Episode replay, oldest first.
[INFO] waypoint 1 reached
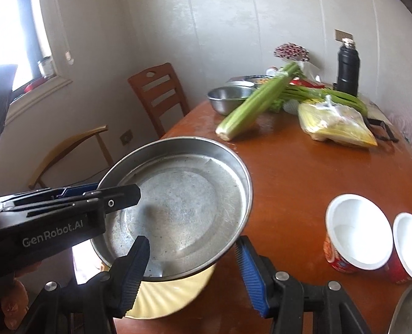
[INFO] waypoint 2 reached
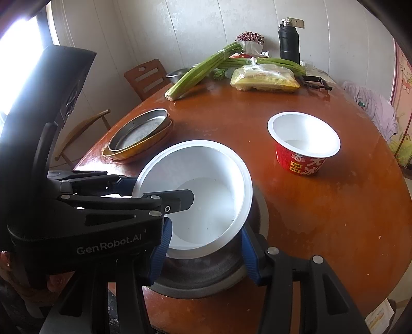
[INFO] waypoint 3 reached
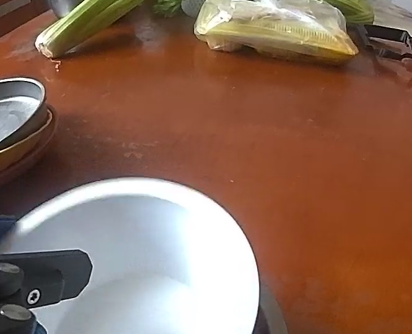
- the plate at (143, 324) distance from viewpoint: 6 inches
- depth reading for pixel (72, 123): 14 inches
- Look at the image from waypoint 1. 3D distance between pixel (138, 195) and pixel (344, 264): 9 inches
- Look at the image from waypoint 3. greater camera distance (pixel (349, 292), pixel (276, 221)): pixel (276, 221)
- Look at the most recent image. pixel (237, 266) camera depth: 5 inches
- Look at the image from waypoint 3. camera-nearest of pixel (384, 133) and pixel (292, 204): pixel (292, 204)
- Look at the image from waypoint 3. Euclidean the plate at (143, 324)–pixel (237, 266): 2 inches
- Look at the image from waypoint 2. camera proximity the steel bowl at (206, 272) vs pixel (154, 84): the steel bowl at (206, 272)
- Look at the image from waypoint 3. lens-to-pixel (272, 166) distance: 12 inches
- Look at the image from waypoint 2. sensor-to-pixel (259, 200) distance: 5 inches
